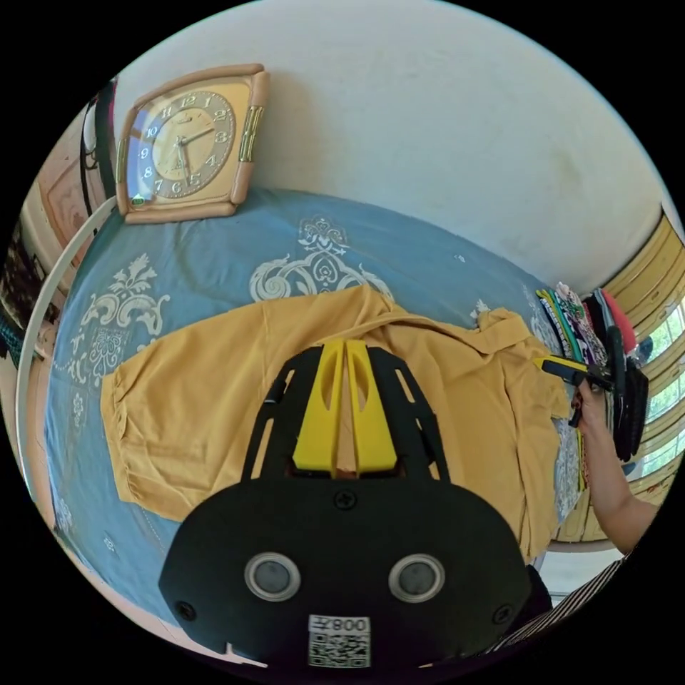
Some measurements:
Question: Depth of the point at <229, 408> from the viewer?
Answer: roughly 22.5 centimetres

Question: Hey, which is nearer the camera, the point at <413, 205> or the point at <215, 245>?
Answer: the point at <215, 245>

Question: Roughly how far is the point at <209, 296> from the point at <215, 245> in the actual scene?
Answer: roughly 13.1 centimetres

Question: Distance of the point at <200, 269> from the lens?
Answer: roughly 29.9 centimetres

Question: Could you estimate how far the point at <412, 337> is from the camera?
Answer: roughly 30.9 centimetres

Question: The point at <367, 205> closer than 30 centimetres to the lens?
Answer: no

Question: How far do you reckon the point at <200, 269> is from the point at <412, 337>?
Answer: roughly 39.7 centimetres

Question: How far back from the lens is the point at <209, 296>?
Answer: roughly 28.5 centimetres

